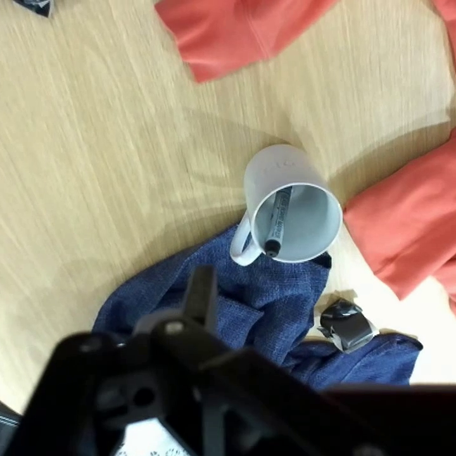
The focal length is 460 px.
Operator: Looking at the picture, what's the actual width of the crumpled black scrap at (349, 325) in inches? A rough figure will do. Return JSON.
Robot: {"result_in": 2}
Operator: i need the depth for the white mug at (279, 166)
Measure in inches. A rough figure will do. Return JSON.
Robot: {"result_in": 18}
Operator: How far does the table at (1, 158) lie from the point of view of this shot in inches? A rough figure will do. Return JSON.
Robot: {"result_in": 20}
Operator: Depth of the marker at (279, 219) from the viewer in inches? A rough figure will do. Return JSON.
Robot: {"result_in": 18}
